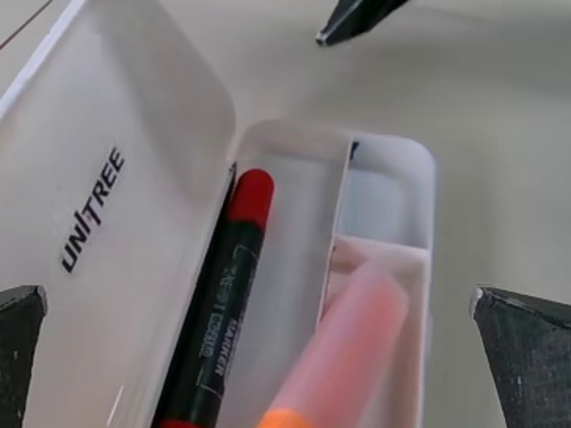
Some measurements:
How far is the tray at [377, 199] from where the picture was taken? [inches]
11.0

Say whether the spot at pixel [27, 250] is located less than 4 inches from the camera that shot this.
no

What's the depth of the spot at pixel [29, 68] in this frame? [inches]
7.5

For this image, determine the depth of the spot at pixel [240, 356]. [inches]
8.8

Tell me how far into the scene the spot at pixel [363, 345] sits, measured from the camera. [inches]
8.2

